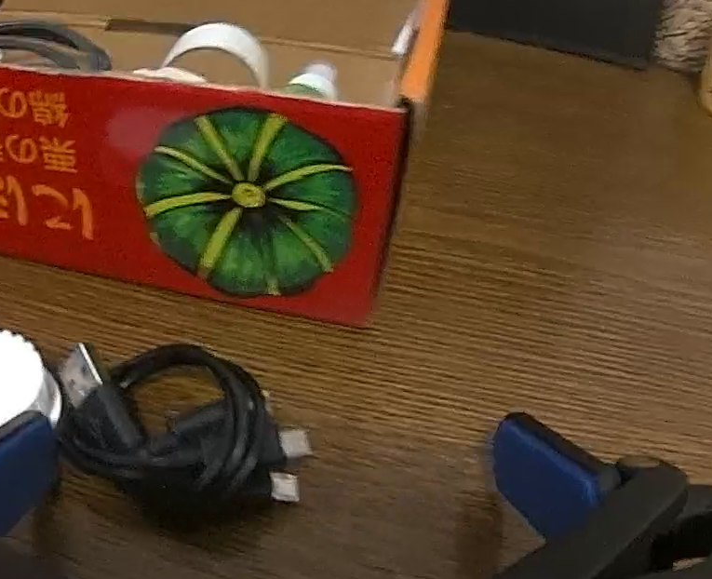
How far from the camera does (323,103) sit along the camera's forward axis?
0.155 meters

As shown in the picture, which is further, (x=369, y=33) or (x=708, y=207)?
(x=369, y=33)

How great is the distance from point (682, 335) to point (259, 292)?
140 millimetres

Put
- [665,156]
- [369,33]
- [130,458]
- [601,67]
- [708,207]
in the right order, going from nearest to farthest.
[130,458], [708,207], [665,156], [369,33], [601,67]

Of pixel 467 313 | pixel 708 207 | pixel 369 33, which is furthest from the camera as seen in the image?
pixel 369 33

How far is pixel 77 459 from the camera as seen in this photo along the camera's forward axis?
0.463 feet

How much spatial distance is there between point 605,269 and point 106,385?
6.92 inches

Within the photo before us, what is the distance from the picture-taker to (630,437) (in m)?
0.179

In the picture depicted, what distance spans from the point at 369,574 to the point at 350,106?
10.4cm

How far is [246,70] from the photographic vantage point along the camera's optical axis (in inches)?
9.94

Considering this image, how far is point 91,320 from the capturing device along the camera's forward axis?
0.190 meters

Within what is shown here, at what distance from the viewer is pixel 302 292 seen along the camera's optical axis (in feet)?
0.633

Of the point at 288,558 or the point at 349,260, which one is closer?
the point at 288,558

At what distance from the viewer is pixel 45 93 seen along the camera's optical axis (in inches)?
6.33

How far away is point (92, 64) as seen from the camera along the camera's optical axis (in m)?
0.304

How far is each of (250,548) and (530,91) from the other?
30.1cm

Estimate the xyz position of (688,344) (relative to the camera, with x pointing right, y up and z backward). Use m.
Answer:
(0.111, -0.019, -0.211)

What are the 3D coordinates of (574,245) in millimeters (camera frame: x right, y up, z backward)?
(82, 16, -249)

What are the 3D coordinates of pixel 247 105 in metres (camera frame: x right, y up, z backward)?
(-0.025, 0.043, -0.157)

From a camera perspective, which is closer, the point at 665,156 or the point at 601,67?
the point at 665,156

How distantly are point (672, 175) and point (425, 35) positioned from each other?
0.564 feet

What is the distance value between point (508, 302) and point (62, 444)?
141 mm

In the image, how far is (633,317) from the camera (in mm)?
220
